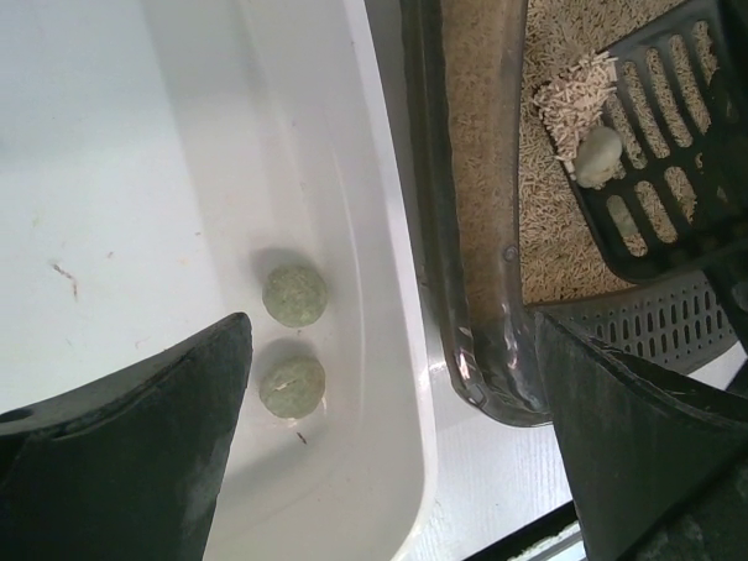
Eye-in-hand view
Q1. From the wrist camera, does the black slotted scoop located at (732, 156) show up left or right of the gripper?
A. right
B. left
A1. A

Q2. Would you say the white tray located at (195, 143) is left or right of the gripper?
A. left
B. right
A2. A

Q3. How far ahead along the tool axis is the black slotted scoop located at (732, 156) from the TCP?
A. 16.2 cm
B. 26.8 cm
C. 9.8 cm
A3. C

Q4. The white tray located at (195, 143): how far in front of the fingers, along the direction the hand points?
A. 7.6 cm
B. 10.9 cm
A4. B

